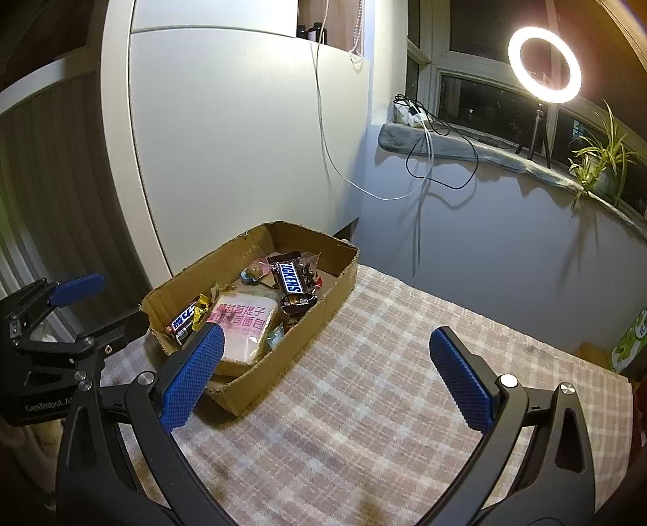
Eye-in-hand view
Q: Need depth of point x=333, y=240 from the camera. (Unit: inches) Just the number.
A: 14.1
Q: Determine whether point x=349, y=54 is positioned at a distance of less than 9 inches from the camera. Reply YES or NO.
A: NO
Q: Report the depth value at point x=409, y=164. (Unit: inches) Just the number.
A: 25.7
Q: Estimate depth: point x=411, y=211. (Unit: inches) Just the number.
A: 28.3
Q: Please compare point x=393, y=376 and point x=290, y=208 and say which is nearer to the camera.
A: point x=393, y=376
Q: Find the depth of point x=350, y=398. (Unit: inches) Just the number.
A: 8.9
